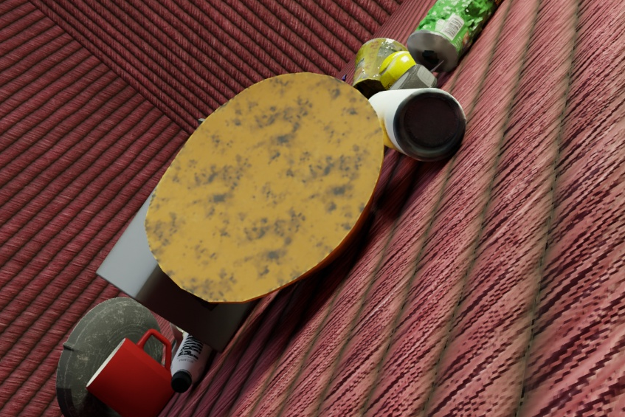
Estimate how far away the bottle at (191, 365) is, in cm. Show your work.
Edges: (195, 338), (176, 392)
True size across the line of sight ≈ 7.3 cm
Size in pixels = √((195 - 176)² + (392 - 338)²) = 57 px
Focal length ≈ 680 px
Distance = focal length × true size / size in pixels = 680 × 7.3 / 57 = 87.1 cm
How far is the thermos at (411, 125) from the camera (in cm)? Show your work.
Edges: (381, 124), (466, 124)
True size across the line of sight ≈ 8.9 cm
Size in pixels = 466 - 381 = 85 px
Distance = focal length × true size / size in pixels = 680 × 8.9 / 85 = 71.2 cm
